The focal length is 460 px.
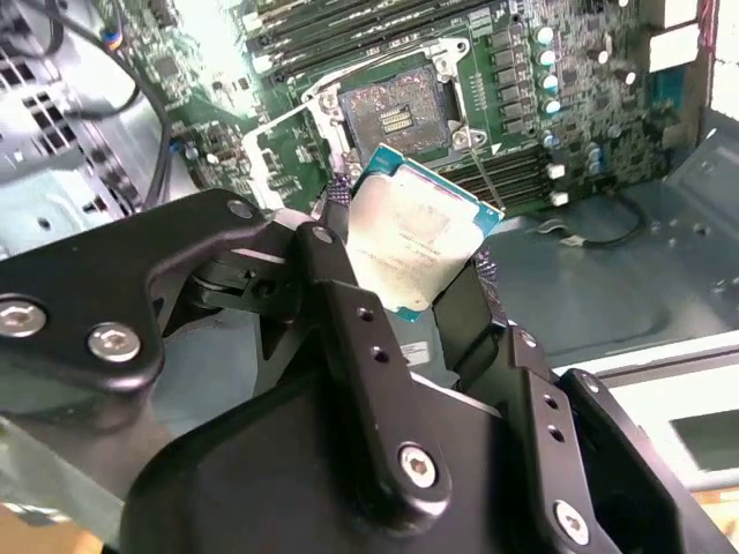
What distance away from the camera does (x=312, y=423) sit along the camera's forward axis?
0.224ft

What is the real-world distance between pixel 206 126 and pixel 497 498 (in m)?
0.283

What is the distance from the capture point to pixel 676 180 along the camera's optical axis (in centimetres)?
24.9

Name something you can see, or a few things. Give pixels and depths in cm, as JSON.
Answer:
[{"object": "cpu", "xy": [422, 237], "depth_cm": 14.3}]

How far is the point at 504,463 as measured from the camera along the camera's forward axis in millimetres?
80

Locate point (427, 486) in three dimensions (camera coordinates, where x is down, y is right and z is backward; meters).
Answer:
(0.028, 0.008, -0.060)

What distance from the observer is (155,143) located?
0.312 meters

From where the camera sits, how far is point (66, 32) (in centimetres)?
27.4

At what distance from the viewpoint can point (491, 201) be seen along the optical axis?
31.3cm

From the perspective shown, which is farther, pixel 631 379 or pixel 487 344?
pixel 631 379

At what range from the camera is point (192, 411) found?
272 millimetres

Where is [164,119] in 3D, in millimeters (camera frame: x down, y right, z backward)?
(-94, -123, -277)

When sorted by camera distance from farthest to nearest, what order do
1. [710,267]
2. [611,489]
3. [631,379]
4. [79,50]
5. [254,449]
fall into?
[79,50] > [710,267] > [631,379] > [611,489] > [254,449]

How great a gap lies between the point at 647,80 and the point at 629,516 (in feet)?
0.877

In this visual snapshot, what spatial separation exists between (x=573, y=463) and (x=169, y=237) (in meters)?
0.083

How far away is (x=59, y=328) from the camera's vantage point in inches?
2.31

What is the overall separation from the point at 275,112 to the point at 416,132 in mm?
89

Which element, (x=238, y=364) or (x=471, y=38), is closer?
(x=471, y=38)
